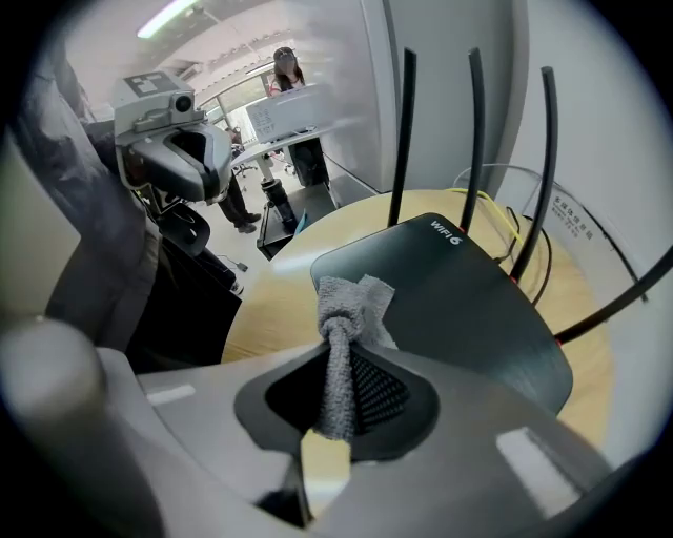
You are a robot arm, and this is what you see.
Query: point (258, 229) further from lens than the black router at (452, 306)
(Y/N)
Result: Y
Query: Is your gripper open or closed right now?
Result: It looks mostly closed, with the cloth at its jaws.
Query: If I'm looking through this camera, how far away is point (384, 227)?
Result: 24 centimeters or so.
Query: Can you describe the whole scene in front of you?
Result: A grey knotted cloth is at my gripper, just in front of a black router with upright antennas on a round wooden table. To the left is another gripper-like device with a camera on top, next to someone in grey clothing. Further back, a person with long dark hair is behind a white panel in a bright indoor room.
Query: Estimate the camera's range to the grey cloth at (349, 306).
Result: Somewhere near 12 centimeters.
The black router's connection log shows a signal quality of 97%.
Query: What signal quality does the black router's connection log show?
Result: 97%
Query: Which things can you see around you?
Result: I can see a grey cloth, a black router with antennas, a wooden table, cables, another gripper-like device and some people.
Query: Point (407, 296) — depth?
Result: 12 centimeters.
